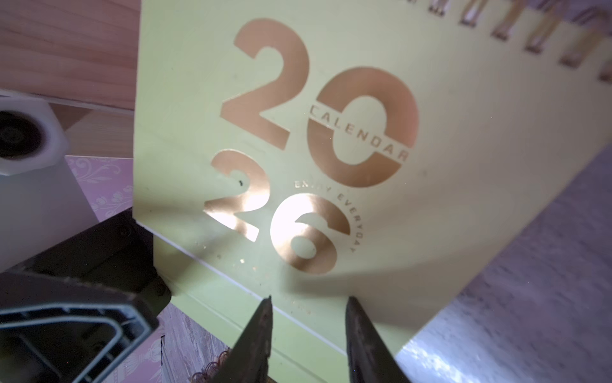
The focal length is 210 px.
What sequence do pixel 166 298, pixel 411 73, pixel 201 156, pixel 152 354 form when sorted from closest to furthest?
1. pixel 411 73
2. pixel 201 156
3. pixel 166 298
4. pixel 152 354

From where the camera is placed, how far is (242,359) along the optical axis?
6.5cm

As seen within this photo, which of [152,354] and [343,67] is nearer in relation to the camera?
[343,67]

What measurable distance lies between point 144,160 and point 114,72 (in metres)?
0.122

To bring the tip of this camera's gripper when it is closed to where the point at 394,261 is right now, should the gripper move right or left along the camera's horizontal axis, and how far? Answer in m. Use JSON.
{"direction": "right", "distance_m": 0.033}

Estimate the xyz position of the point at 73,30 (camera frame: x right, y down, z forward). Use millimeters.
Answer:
(-169, -106, 155)

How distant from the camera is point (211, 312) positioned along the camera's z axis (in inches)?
5.81

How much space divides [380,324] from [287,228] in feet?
0.187

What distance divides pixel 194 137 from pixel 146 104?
1.03 inches

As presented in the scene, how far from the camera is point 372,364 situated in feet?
0.201

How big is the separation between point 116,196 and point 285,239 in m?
0.667

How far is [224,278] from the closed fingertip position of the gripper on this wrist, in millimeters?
53

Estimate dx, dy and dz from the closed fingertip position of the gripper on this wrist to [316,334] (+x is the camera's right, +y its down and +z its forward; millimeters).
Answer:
(5, 20, 16)

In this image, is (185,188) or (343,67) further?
(185,188)

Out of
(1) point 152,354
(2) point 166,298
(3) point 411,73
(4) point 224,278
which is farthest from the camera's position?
(1) point 152,354

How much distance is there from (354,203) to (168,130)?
0.084 m

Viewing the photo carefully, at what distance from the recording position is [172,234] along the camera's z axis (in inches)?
4.80

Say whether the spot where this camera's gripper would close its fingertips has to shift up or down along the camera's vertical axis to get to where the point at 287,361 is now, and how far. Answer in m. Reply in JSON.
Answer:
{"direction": "down", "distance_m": 0.048}

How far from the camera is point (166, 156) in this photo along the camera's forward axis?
100 millimetres

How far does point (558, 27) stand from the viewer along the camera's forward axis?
51 millimetres

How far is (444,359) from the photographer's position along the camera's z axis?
97mm

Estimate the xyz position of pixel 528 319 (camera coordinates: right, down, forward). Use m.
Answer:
(0.080, 0.044, 0.077)

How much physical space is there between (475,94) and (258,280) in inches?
4.37

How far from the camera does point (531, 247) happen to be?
0.076 meters

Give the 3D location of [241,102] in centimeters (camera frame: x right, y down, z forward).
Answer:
(-2.3, -2.9, 7.8)

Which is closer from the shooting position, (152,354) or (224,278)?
(224,278)

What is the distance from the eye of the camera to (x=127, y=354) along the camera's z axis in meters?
0.109
